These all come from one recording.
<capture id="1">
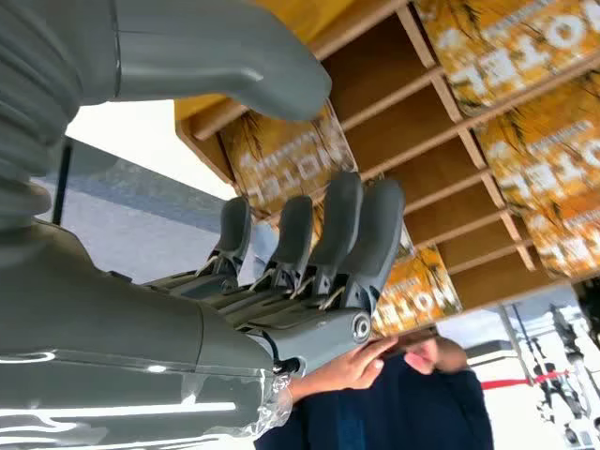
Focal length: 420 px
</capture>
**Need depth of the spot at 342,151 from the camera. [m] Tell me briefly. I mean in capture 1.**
Roughly 0.166 m from the viewpoint.

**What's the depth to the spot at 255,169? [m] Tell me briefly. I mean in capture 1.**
The camera is 0.182 m from the spot at 255,169.

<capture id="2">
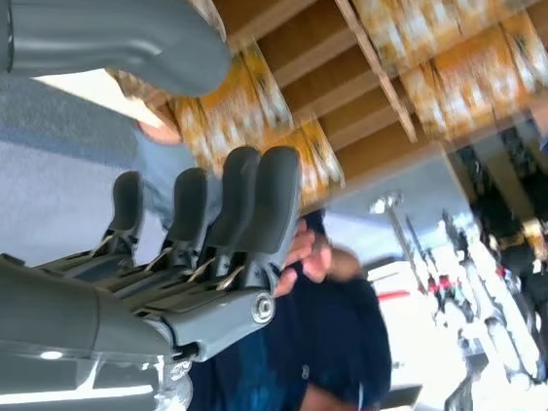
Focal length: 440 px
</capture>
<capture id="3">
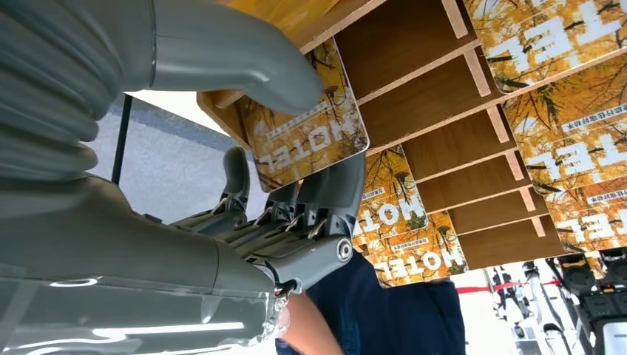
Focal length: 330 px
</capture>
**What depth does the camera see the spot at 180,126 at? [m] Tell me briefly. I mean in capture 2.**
Somewhere near 0.208 m.

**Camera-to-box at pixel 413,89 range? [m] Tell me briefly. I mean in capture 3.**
It's roughly 0.134 m from the lens.

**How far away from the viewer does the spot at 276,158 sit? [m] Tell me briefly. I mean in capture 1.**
Close to 0.177 m.

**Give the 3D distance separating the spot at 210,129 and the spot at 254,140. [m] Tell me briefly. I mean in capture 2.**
It's about 0.022 m.

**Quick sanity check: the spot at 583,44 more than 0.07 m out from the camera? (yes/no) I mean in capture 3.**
yes

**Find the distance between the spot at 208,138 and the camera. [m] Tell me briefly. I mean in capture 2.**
About 0.205 m from the camera.

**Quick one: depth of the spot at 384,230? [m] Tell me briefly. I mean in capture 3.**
Estimated at 0.158 m.

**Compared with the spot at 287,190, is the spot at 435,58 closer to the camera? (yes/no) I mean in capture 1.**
yes

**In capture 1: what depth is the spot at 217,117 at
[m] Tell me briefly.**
0.169 m, roughly.

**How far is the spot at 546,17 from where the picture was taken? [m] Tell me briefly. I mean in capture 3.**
Somewhere near 0.100 m.

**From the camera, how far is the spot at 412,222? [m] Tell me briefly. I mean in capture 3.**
About 0.150 m from the camera.

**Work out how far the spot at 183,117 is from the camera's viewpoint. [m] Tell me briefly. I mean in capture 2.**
Roughly 0.205 m.

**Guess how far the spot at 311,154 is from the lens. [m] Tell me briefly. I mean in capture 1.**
The spot at 311,154 sits about 0.171 m away.

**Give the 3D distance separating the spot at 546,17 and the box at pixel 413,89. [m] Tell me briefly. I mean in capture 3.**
My estimate is 0.047 m.

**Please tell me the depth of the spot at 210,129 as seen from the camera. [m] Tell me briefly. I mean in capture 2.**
Depth: 0.203 m.

